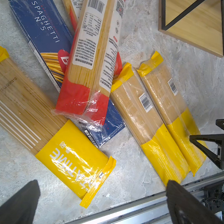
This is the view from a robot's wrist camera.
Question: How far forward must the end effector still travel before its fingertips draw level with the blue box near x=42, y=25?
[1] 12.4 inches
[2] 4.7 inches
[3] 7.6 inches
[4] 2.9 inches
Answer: 3

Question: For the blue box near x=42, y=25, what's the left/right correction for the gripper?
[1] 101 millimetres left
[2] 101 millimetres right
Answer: 1

